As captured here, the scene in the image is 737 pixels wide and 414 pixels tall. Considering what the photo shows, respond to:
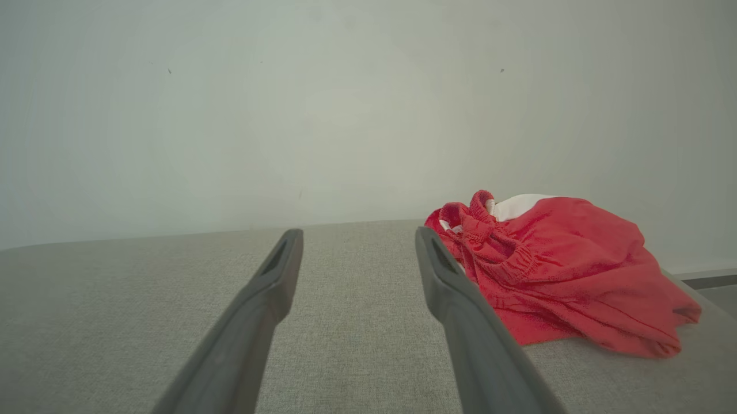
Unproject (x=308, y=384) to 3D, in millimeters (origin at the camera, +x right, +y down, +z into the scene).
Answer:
(-44, 110, 197)

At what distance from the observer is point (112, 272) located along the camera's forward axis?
330 millimetres

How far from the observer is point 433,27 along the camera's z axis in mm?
445

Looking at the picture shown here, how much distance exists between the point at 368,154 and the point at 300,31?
22.6 centimetres

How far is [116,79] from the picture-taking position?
0.473 meters

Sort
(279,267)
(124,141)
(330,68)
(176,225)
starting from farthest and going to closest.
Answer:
1. (176,225)
2. (124,141)
3. (330,68)
4. (279,267)

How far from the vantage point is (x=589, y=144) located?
52.2 centimetres

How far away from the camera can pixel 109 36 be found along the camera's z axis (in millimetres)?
444

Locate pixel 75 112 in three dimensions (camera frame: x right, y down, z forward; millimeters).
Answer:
(-550, -216, 494)

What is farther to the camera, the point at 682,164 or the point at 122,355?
the point at 682,164

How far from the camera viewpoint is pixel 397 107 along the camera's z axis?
0.498 m

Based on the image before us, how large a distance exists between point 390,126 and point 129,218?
58.0cm

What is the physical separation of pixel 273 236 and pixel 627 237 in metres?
0.403

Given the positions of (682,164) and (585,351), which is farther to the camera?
(682,164)

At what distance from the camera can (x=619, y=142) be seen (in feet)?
1.704

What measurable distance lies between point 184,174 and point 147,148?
0.078m

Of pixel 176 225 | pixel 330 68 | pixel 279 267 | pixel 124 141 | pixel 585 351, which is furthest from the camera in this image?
pixel 176 225

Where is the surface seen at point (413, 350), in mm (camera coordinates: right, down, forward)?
(33, 94, 216)

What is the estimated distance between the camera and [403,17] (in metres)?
0.439

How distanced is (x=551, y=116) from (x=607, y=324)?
432mm

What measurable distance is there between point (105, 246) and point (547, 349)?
561 mm

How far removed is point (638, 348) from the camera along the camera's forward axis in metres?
0.197

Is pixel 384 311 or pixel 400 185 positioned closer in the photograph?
pixel 384 311
